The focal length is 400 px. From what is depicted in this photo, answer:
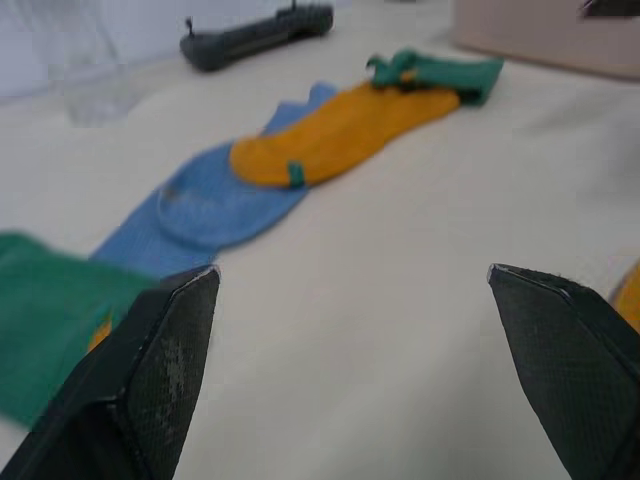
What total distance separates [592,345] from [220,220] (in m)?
0.191

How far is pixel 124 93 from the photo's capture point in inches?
15.60

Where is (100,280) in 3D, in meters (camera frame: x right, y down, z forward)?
(-0.109, 0.021, 0.195)

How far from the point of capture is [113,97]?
1.276 feet

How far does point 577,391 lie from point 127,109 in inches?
17.46

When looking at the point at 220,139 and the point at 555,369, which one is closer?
the point at 555,369

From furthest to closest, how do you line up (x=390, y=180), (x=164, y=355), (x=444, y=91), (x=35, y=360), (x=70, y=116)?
(x=70, y=116)
(x=444, y=91)
(x=390, y=180)
(x=35, y=360)
(x=164, y=355)

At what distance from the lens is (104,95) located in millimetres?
383

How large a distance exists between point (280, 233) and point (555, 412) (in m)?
0.168

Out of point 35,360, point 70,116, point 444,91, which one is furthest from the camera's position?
point 70,116

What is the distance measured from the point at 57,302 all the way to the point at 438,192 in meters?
0.209

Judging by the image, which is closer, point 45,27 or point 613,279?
point 613,279

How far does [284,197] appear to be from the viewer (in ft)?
0.806

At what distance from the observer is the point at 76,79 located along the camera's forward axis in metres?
0.364

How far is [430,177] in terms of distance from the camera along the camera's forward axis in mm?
251

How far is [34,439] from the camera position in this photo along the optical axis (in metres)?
0.052

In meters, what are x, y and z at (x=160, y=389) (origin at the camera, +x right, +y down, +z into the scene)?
(-0.026, 0.024, 0.064)

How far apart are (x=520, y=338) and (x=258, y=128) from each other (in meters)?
0.298

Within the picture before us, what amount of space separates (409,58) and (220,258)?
10.42 inches

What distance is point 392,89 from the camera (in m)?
0.343

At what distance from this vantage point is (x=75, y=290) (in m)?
0.191

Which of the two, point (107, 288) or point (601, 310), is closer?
point (601, 310)

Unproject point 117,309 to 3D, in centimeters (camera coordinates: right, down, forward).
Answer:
(-9.0, 3.2, 17.6)
